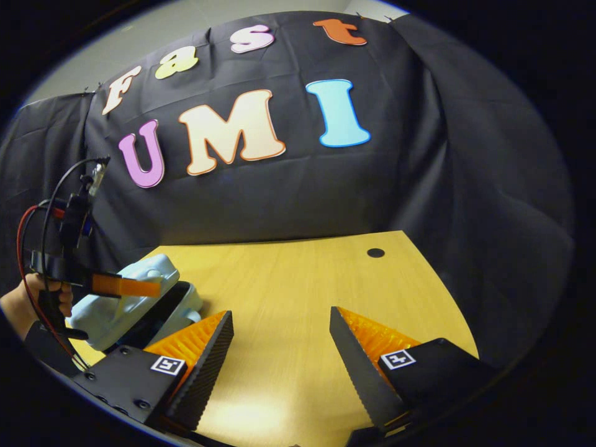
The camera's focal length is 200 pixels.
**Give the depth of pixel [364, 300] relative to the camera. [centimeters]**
42.2cm from the camera.

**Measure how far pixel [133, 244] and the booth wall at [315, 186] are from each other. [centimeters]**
Estimated: 97.1cm.

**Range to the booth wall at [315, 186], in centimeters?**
It's roughly 67.4cm from the lens.

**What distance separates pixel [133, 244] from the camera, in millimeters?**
It's roughly 780mm from the lens.

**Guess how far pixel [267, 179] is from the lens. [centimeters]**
It's 66.7cm away.

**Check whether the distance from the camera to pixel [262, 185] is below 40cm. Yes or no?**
no

